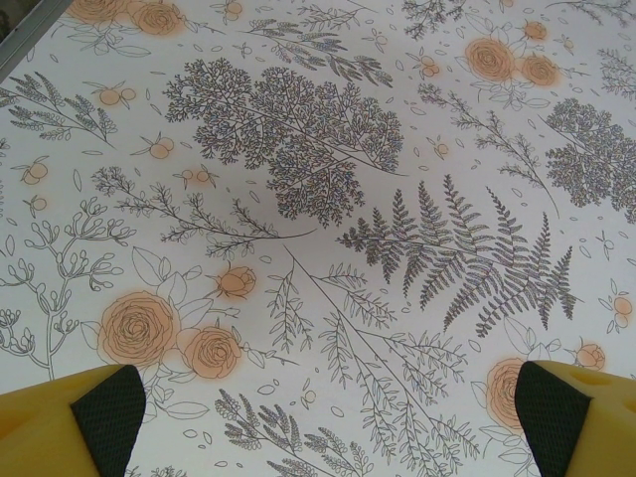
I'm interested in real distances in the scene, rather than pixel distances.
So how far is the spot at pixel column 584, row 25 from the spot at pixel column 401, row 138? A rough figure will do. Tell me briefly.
About 21 cm.
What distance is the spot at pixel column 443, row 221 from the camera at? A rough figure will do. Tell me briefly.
It's roughly 25 cm from the lens.
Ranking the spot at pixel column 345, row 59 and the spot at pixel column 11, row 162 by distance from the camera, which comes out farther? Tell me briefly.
My answer is the spot at pixel column 345, row 59.
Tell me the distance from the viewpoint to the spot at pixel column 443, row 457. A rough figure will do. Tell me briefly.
21 cm or so.
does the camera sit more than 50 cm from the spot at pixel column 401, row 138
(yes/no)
No.
